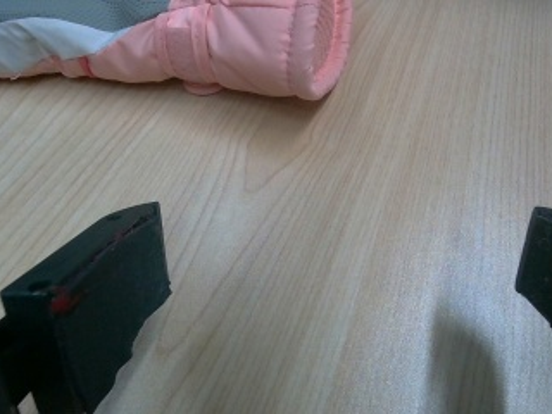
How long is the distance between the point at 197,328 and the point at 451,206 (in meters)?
0.093

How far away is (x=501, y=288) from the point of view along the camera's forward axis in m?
0.109

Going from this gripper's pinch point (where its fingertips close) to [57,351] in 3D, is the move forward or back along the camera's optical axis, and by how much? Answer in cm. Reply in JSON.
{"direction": "back", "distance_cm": 5.2}

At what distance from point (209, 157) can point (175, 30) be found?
5.0cm

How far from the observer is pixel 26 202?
0.463 ft

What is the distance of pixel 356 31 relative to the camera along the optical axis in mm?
191

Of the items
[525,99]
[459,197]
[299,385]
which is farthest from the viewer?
[525,99]

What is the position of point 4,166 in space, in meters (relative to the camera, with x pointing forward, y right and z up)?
(0.152, -0.104, 0.016)

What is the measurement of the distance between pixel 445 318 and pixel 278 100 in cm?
11.0

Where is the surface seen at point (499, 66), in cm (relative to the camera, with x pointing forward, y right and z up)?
(16.9, 10.6, 6.7)

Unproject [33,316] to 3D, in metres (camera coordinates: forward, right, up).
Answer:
(0.059, -0.036, -0.016)

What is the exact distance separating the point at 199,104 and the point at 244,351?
0.107 meters

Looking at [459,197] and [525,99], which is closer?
[459,197]

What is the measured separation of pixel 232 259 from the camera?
0.400 ft

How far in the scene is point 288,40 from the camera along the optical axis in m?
0.132

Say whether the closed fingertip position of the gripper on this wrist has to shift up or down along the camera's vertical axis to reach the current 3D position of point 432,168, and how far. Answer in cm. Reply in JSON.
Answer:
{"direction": "up", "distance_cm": 2.2}

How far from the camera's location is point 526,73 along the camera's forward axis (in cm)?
16.5

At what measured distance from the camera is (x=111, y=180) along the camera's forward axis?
144mm

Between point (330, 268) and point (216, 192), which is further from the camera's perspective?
point (216, 192)

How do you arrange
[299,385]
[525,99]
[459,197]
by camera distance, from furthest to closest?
1. [525,99]
2. [459,197]
3. [299,385]

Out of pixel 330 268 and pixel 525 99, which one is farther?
pixel 525 99

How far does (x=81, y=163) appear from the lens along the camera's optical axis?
15.1cm

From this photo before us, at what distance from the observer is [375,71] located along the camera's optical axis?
0.171 m

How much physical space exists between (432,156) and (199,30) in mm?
100

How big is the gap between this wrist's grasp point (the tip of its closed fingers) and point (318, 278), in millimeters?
16

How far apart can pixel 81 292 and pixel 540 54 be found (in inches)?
8.40

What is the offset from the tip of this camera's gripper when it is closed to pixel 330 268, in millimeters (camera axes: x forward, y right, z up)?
(5, -2, -12)
